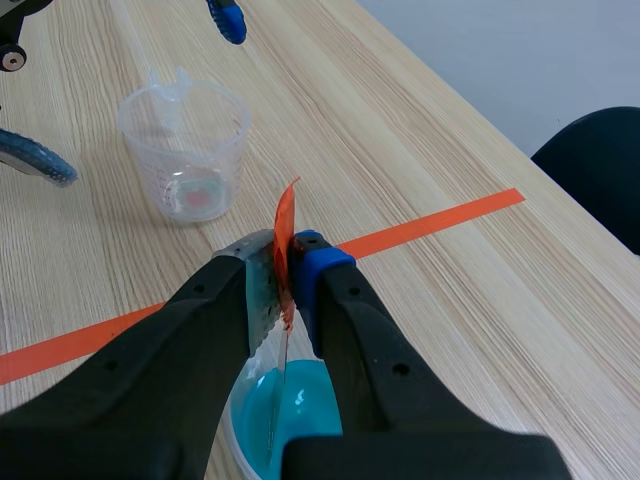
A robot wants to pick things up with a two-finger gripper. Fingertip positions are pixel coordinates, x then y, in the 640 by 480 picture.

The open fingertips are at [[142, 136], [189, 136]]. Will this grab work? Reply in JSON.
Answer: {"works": false, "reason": "too_narrow"}

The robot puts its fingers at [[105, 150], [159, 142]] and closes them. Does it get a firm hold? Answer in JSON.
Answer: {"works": true}

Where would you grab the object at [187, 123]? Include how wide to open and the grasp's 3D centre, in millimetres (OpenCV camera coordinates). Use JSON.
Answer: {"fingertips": [[110, 138], [158, 140]], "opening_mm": 35, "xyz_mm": [-151, -78, 305]}

